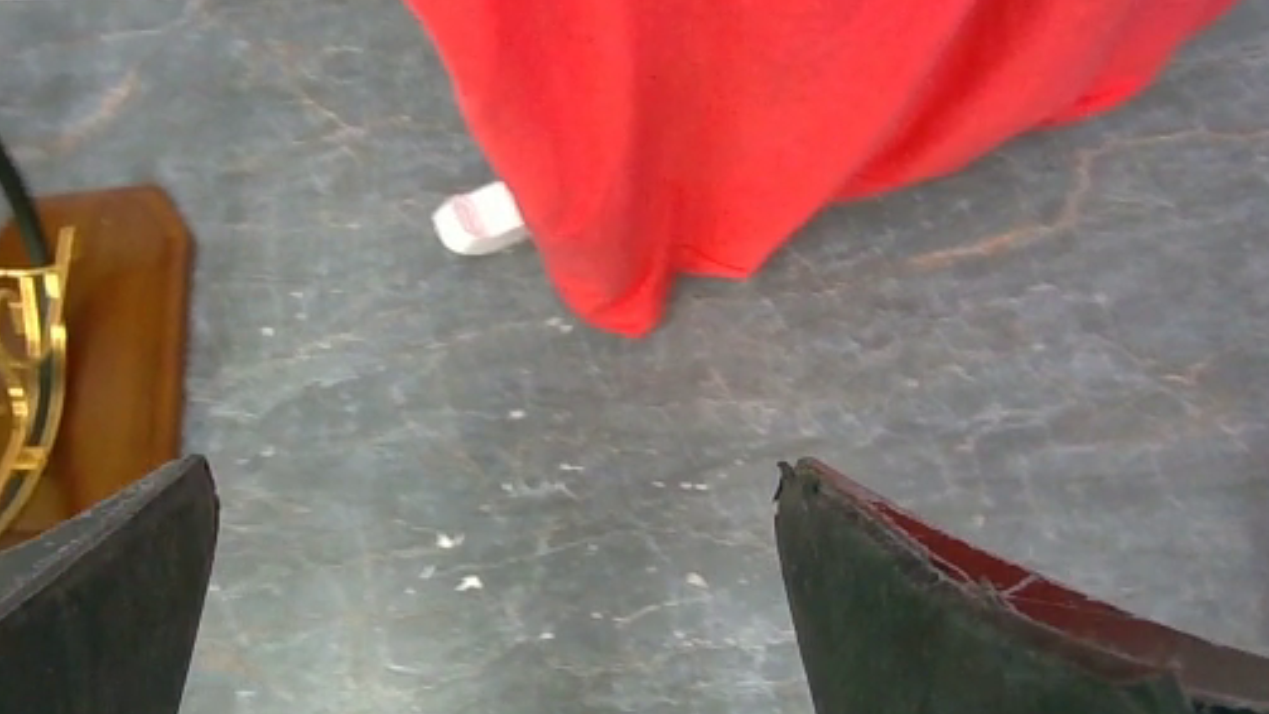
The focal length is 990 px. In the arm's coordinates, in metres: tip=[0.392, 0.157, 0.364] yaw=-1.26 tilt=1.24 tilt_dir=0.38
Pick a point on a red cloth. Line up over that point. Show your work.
Red cloth: pixel (720, 1)
Where the gripper would land: (639, 654)
Error right in the image: about 0.051 m
Error up in the image: about 0.196 m
Image right, in the arm's axes = (cos(yaw), sin(yaw)) = (cos(-1.26), sin(-1.26)) = (0.306, -0.952)
Image up, in the arm's axes = (-sin(yaw), cos(yaw)) = (0.952, 0.306)
Move = error right * image right + error up * image up = 0.051 * (0.306, -0.952) + 0.196 * (0.952, 0.306) = (0.202, 0.011) m
Target = tip + move = (0.392, 0.157) + (0.202, 0.011) = (0.594, 0.168) m
Length of the move = sqrt(0.202^2 + 0.011^2) = 0.202 m
Lined up before the move (within 0.02 m)? 0.202 >= 0.02, so no
